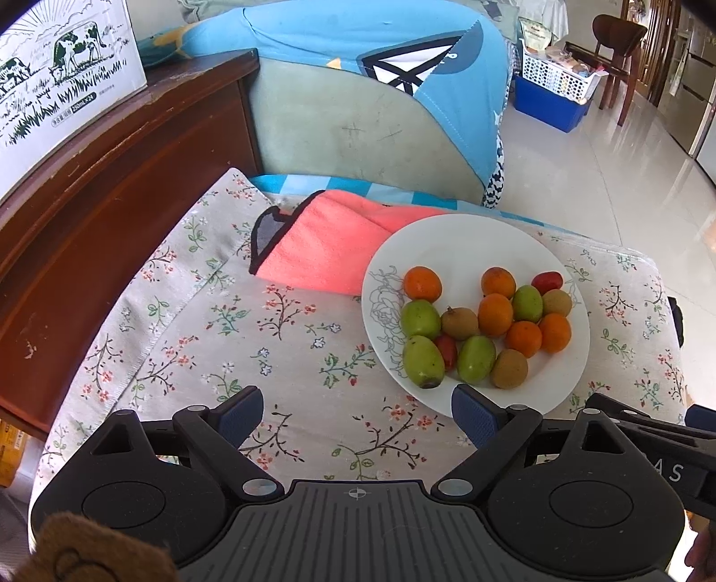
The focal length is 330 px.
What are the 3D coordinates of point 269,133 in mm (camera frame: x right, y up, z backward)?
(-124, 245, -409)

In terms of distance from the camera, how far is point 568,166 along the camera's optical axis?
3.486 ft

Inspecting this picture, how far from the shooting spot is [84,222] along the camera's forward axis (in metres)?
0.208

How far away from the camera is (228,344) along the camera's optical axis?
267mm

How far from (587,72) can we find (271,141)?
1560mm

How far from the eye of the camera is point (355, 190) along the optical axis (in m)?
0.402

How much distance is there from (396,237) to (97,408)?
0.316 metres

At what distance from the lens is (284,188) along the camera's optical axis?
40.5 cm

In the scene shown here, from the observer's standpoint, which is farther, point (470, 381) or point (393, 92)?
point (393, 92)

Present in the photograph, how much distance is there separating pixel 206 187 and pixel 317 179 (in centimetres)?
14.6

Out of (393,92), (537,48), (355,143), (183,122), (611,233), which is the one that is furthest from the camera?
(537,48)

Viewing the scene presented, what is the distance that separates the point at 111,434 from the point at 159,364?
21.9cm

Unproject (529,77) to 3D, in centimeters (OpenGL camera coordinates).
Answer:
(84.7, 115.3, -119.9)

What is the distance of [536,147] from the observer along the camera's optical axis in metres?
1.135

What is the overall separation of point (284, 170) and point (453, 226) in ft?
0.901

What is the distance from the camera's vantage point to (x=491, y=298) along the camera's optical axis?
0.795 ft

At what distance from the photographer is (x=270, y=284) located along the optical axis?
1.006 ft

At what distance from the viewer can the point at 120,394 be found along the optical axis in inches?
9.34

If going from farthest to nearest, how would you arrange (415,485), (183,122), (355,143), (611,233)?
(611,233), (355,143), (183,122), (415,485)

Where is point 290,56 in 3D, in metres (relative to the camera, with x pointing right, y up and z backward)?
(-0.080, 0.299, -0.306)

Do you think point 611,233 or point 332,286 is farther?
point 611,233

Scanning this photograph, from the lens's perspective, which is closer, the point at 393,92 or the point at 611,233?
the point at 393,92

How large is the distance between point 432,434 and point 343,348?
96mm
